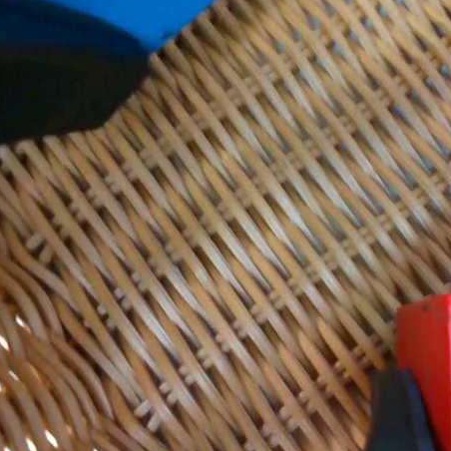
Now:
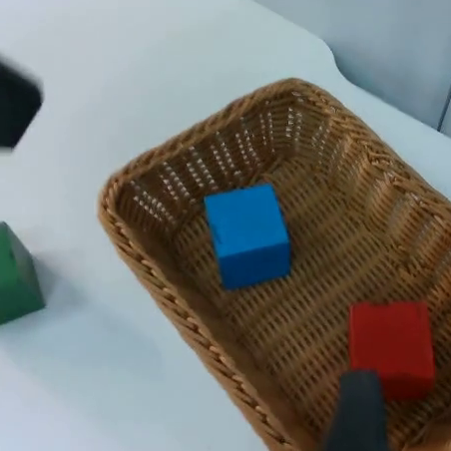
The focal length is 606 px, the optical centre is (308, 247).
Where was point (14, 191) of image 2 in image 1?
out of view
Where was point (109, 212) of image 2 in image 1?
out of view
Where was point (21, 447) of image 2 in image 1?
out of view
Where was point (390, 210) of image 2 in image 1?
out of view
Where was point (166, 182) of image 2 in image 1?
out of view
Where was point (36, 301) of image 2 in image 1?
out of view
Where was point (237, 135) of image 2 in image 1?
out of view
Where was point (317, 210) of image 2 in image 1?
out of view
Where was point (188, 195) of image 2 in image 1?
out of view
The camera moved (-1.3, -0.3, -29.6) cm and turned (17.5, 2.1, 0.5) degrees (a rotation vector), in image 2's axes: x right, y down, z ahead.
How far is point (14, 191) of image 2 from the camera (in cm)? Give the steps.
Match in image 1: out of view, so can't triangulate
Depth by eye ~ 49.5 cm
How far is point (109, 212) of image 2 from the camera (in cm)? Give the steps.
Match in image 1: out of view, so can't triangulate
Depth by eye ~ 41.0 cm
